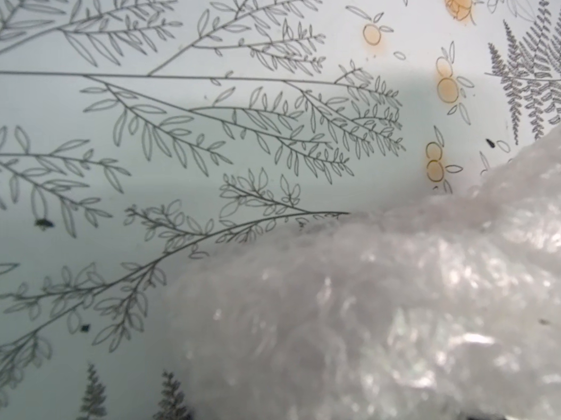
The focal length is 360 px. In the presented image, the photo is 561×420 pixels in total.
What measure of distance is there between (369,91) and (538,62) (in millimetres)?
117

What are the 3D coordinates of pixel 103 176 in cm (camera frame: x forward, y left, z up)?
(10.5, 4.6, 0.8)

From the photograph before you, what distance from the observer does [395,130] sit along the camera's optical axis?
0.456 ft

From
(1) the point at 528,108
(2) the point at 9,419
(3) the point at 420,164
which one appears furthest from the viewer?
(1) the point at 528,108

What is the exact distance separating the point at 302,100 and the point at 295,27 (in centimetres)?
2.5

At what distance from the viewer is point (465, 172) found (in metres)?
0.150

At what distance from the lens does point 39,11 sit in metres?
0.104

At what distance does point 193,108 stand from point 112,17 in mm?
30

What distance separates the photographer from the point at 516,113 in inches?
6.52

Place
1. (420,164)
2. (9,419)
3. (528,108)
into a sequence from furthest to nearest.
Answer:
1. (528,108)
2. (420,164)
3. (9,419)

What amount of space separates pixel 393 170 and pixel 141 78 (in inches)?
3.54

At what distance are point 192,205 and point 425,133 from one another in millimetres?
97

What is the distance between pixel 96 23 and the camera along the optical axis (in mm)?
108

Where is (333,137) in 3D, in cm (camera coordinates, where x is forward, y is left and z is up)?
(12.9, -2.0, 2.5)

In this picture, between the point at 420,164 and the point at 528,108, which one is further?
the point at 528,108

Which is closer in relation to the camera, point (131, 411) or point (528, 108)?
point (131, 411)

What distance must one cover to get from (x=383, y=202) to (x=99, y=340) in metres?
0.098

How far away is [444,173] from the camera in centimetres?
14.6

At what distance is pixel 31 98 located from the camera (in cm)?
10.2

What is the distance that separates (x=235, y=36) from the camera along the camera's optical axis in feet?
0.397

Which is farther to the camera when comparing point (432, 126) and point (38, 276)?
point (432, 126)

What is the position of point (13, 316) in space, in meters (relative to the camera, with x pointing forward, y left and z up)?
(0.096, 0.062, -0.024)

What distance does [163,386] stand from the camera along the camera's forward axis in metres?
0.104
